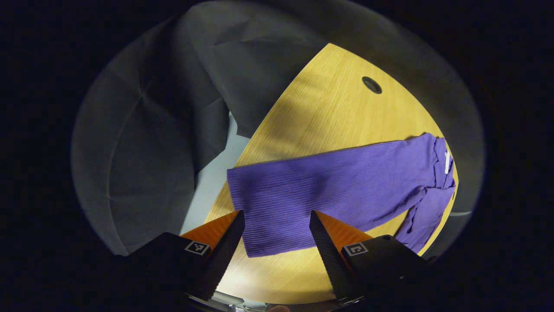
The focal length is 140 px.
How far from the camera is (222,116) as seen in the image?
0.618 m

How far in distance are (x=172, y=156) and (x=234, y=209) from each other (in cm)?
45.6

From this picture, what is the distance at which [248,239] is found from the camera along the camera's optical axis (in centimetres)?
13.5

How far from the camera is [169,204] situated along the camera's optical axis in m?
0.477

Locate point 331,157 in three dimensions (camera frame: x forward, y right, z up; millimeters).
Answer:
(158, 66, 5)

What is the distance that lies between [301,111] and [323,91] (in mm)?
58

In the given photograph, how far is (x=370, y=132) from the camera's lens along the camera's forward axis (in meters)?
0.170

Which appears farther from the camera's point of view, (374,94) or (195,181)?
(195,181)

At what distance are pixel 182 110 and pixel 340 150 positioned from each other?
0.528 m

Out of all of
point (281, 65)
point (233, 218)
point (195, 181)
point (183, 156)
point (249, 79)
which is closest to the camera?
point (233, 218)

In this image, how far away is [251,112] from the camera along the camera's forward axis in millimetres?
545

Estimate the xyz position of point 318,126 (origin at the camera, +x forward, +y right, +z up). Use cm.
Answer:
(16.3, 5.2, 4.9)

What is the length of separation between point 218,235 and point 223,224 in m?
0.018

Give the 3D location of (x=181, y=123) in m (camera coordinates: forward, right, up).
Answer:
(0.412, -0.361, 0.160)

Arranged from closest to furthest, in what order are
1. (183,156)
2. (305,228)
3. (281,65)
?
(305,228) → (281,65) → (183,156)

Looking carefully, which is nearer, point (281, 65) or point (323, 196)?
point (323, 196)

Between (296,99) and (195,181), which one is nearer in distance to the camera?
(296,99)

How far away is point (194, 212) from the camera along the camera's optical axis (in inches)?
29.80

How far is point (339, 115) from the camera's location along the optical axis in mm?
168

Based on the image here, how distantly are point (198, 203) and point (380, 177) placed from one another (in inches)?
37.24

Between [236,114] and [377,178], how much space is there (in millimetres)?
613

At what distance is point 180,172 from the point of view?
0.509 metres

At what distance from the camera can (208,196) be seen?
2.542ft
